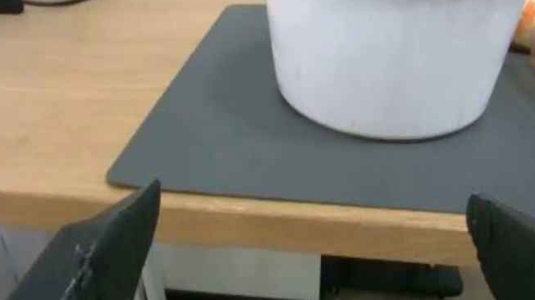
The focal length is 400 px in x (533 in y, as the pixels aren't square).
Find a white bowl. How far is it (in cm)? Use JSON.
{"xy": [392, 19], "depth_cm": 25.7}
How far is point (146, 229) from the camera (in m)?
0.119
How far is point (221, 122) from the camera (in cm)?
34.1
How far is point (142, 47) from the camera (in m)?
0.476
